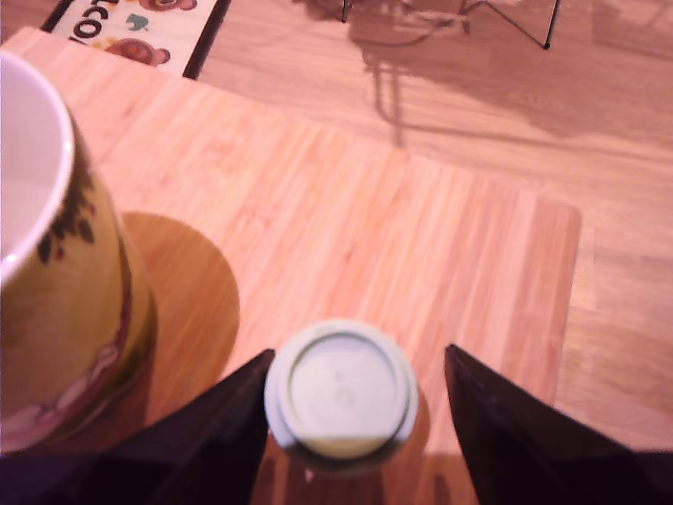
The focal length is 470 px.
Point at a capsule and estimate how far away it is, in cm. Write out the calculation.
Location: (339, 390)
Edges: (324, 457), (362, 323)
Size in the image = sqrt((362 - 324)^2 + (457 - 323)^2) = 139 px
True size ≈ 3.0 cm
Distance from the camera = focal length * true size / size in the image = 470 * 3.0 / 139 = 10.1 cm
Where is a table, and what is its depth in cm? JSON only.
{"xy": [421, 242], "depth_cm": 17.9}
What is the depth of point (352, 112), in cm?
121.0
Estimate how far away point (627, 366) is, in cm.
94.7
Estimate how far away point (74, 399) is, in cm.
11.9
